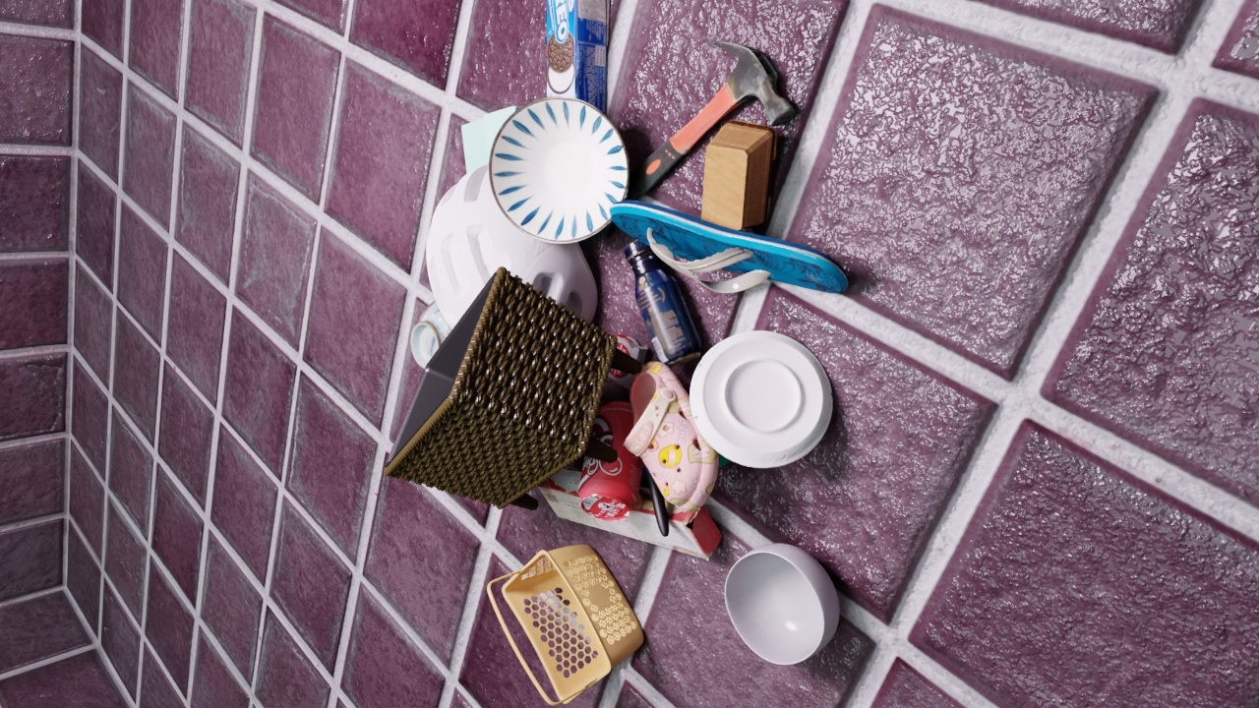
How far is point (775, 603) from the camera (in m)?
1.002
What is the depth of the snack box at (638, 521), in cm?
118.9
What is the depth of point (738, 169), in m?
0.959
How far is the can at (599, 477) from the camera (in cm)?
114.2
